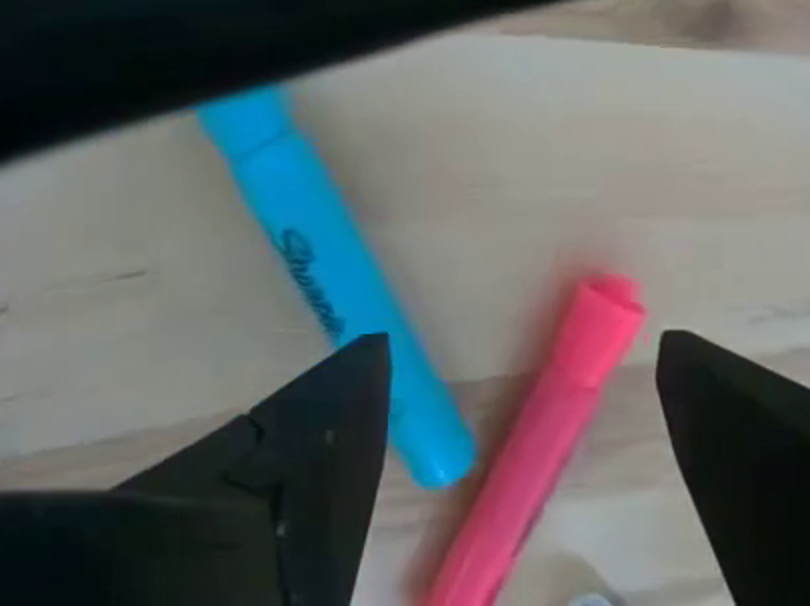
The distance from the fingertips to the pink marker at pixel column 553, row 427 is 6.5 centimeters.
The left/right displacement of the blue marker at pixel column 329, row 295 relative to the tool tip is 4.1 centimeters to the left.
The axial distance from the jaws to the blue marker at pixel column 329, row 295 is 3.0 centimeters.
